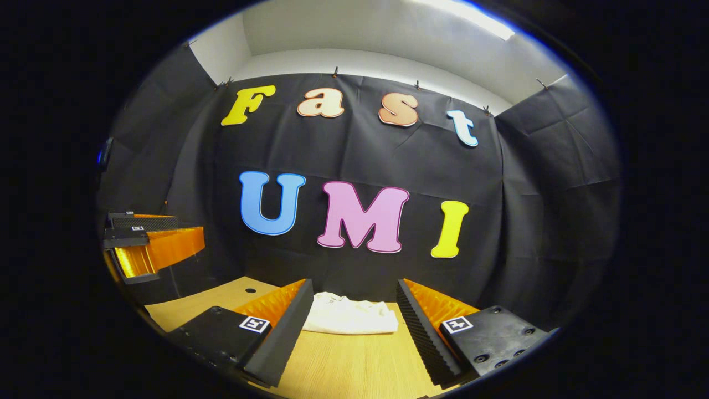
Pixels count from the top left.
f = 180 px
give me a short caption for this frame Gripper facing a white cloth on a table, with a "Fast UMI" backdrop behind.
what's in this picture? A fisheye view of a gripper over a wooden table with a crumpled white cloth on it, in front of a black curtain with colorful letters spelling "Fast UMI".
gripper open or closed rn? It's open.
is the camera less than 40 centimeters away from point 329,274 No
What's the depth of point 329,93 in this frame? About 78.1 centimeters
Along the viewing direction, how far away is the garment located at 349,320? About 50.9 centimeters
